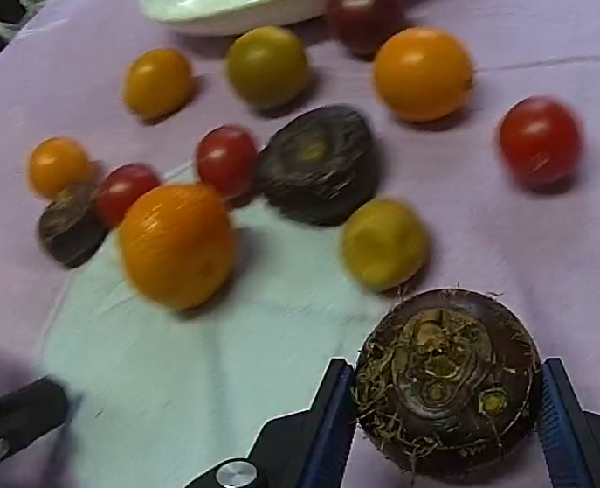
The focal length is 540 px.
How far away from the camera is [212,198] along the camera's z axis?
0.589ft

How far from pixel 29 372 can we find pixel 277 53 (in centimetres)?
17.5

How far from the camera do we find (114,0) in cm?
47.5

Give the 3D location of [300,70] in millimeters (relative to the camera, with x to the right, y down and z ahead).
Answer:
(-2, -75, 229)

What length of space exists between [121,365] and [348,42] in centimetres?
17.0

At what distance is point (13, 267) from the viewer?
0.870ft

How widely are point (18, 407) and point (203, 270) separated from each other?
0.082 metres

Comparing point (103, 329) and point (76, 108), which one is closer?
point (103, 329)

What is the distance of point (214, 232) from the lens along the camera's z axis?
0.578 ft

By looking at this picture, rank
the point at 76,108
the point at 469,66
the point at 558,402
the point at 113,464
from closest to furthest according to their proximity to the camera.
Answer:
the point at 558,402 → the point at 113,464 → the point at 469,66 → the point at 76,108

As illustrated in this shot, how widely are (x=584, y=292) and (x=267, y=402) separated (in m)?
0.099

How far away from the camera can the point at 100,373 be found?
192 mm

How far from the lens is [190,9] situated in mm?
359

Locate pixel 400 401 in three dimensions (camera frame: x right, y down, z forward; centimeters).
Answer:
(1.9, 3.1, 10.3)

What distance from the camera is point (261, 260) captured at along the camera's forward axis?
0.194 meters

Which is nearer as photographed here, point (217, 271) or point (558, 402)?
point (558, 402)

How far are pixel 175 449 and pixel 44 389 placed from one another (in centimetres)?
5.5

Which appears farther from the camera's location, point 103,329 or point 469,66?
point 103,329

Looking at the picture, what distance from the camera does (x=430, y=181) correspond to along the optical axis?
0.185 meters

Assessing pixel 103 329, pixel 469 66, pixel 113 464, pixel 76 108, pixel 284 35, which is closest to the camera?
pixel 113 464

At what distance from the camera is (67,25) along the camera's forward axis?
1.596ft

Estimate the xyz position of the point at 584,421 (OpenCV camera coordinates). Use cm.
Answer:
(4.9, 3.2, 8.2)

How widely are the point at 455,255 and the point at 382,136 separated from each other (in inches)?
2.64
